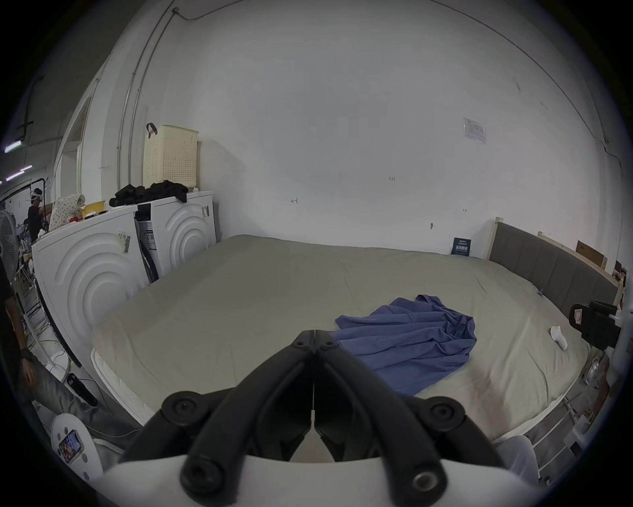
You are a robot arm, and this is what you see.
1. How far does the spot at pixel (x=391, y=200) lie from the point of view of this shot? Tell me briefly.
114.5 cm, roughly.
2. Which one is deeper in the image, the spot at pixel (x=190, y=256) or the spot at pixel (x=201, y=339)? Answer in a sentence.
The spot at pixel (x=190, y=256), it's more distant.
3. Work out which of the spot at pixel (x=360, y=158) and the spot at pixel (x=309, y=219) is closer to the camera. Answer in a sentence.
The closer one is the spot at pixel (x=360, y=158).
